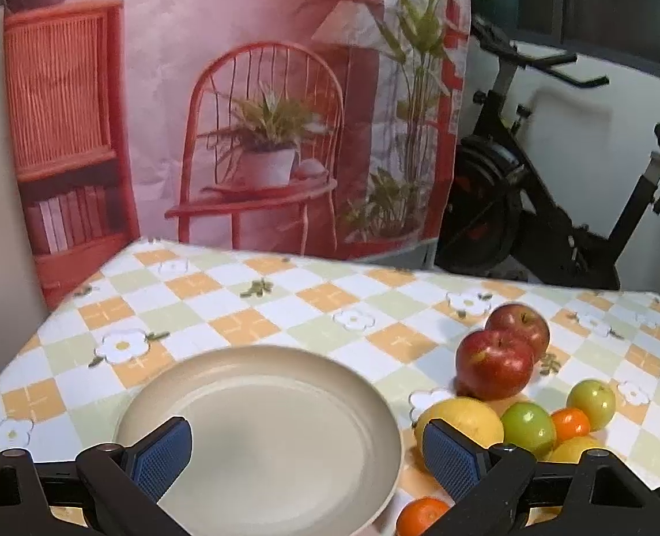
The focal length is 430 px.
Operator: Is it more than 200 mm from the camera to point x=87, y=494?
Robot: no
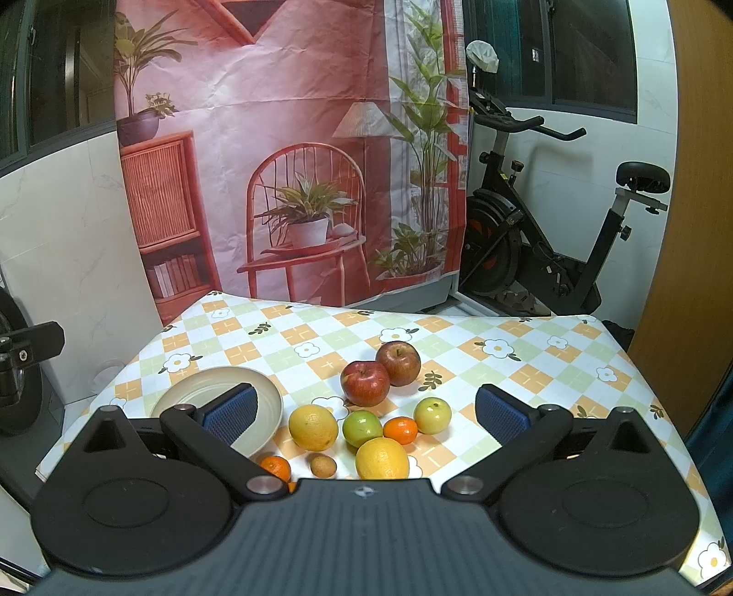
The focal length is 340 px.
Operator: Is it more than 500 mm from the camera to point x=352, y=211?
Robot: yes
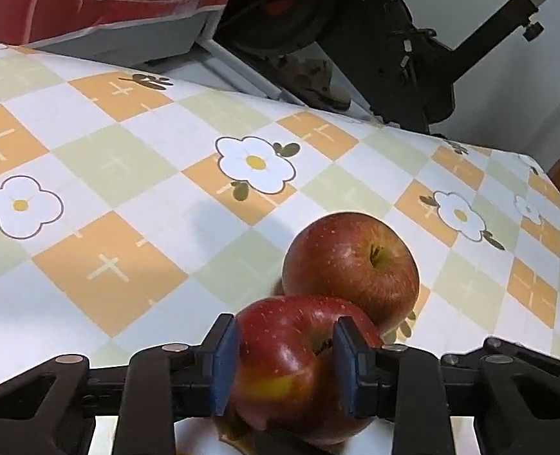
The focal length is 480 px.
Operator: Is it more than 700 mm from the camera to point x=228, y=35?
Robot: yes
